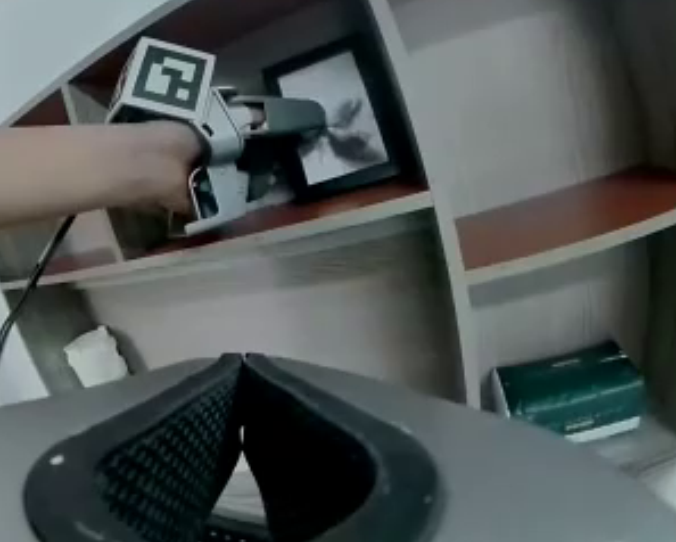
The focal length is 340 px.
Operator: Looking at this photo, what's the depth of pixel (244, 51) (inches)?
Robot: 12.9 inches
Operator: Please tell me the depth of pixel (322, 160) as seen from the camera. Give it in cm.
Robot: 33.4 centimeters
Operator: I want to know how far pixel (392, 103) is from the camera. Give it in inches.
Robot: 12.3 inches
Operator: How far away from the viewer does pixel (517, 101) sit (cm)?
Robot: 32.3 centimeters
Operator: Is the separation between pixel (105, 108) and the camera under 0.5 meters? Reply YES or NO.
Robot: YES
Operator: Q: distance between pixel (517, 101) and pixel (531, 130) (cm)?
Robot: 3.4 centimeters
